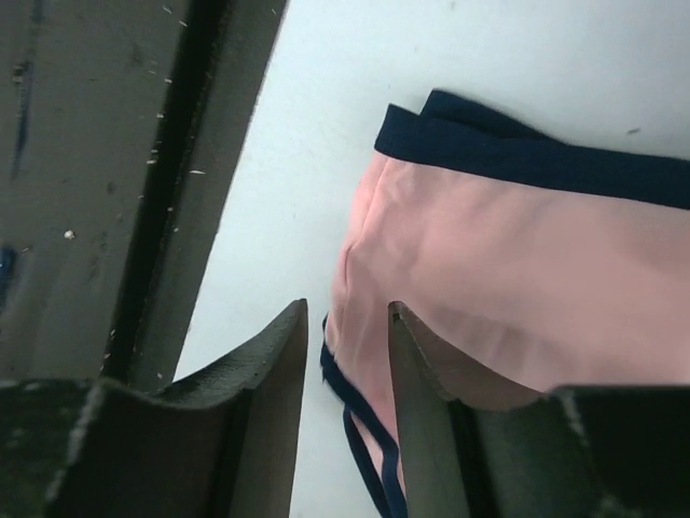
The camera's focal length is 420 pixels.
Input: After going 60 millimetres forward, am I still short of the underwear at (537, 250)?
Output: No.
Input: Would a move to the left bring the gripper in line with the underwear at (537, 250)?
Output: No.
